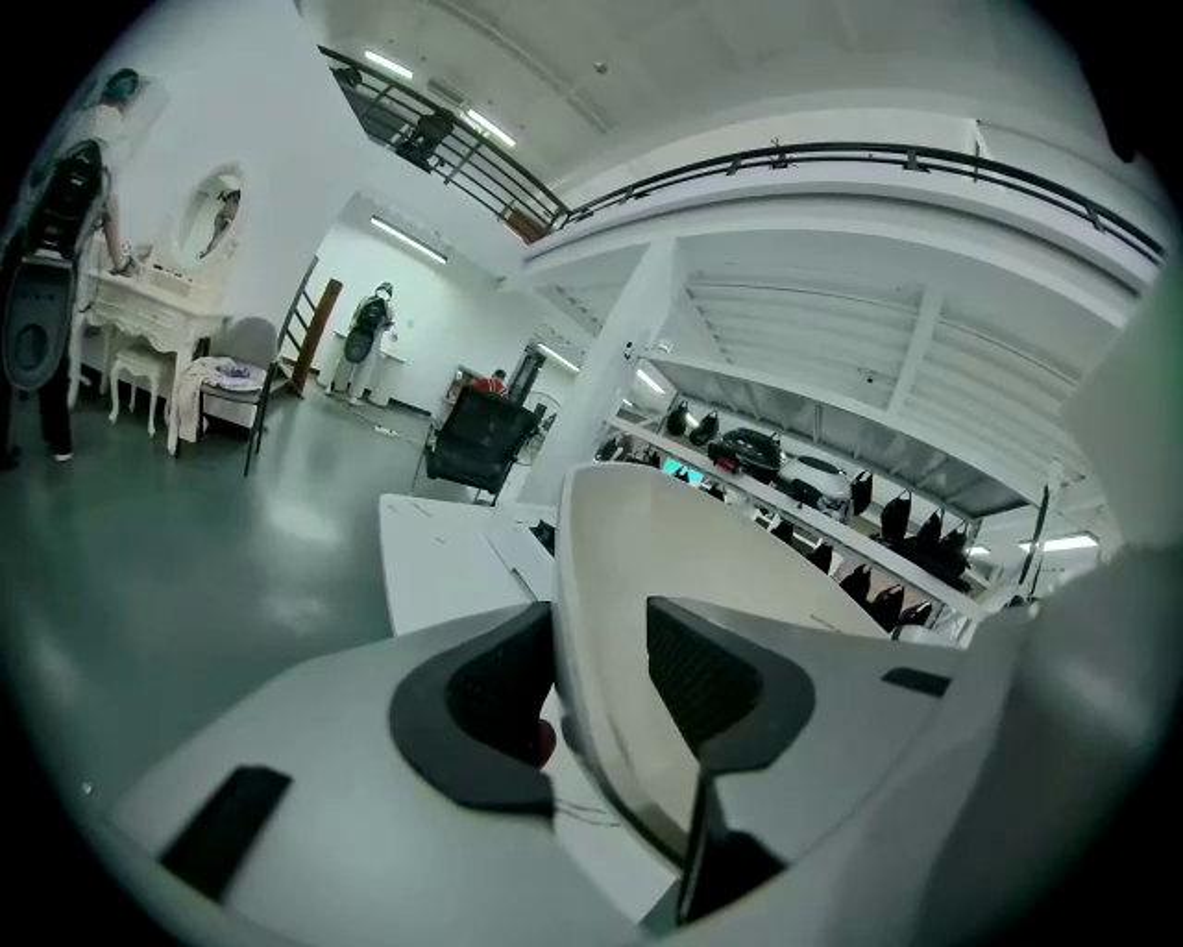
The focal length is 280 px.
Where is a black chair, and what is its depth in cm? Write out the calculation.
Position in the image: (479, 435)
Endpoints: (437, 432), (510, 469)
Size in the image = sqrt((510 - 437)**2 + (469 - 432)**2) = 82 px
Physical size ~ 50.1 cm
Depth = focal length * physical size / size in the image = 280 * 50.1 / 82 = 171.1 cm
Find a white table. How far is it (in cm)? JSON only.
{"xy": [435, 553], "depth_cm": 43.0}
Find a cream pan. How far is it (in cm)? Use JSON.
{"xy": [740, 553], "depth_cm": 18.7}
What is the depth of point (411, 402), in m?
3.807
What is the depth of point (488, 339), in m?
4.127
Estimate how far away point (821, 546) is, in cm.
120.9
